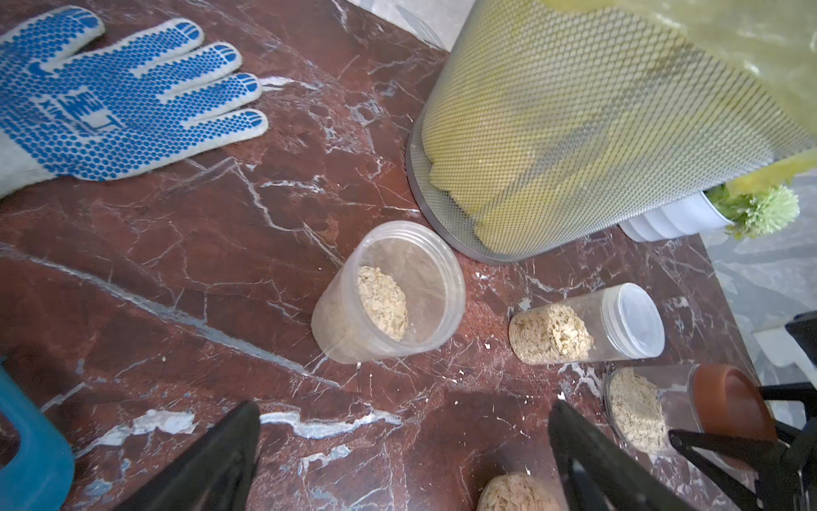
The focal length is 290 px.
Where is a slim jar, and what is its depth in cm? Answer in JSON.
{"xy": [401, 247], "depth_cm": 15.9}
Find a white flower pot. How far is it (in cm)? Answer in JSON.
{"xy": [690, 215], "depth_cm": 41.0}
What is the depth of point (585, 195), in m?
0.21
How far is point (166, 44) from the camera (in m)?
0.25
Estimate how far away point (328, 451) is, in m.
0.21
